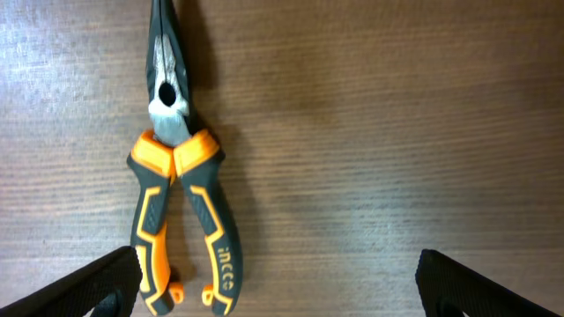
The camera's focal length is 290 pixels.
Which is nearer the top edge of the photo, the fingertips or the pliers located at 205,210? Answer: The pliers located at 205,210 is closer to the top edge than the fingertips.
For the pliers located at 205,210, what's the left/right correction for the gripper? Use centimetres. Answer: For the pliers located at 205,210: 3.4 centimetres left.
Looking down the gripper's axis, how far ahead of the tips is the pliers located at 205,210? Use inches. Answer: 1.5 inches or so.
